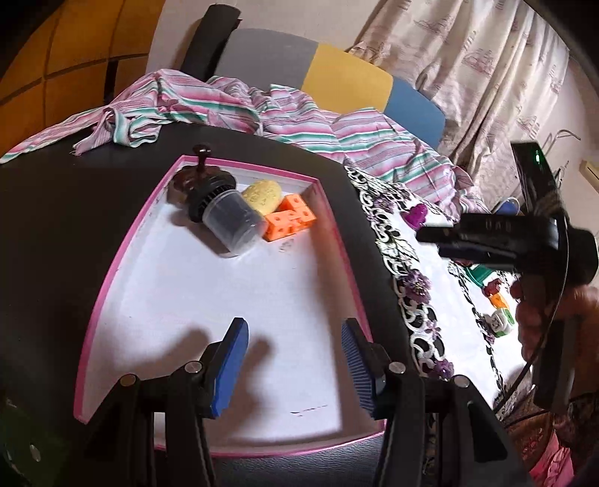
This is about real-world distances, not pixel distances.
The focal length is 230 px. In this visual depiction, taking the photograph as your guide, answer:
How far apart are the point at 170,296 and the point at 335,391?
0.480ft

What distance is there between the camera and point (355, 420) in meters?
0.138

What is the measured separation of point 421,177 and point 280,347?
749mm

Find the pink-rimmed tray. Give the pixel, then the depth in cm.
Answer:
(339, 259), 21.6 cm

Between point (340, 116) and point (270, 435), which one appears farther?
point (340, 116)

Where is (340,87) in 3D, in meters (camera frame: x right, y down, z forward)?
(0.193, -0.733, 0.752)

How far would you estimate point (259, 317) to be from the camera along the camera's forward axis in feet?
0.576

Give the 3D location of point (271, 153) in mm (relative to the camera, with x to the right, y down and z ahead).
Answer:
(-43, -201, 395)

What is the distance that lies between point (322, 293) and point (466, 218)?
14.1 cm

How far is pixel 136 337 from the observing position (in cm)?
12.8

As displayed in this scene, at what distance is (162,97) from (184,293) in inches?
19.99

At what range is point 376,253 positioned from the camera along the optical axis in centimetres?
29.3

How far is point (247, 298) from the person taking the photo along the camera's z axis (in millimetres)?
183

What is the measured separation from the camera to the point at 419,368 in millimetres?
192

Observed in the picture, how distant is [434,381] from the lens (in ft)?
0.222

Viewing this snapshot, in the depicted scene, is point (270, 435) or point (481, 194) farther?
point (481, 194)

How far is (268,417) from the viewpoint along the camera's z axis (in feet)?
0.413

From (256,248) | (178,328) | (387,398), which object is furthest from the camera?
(256,248)
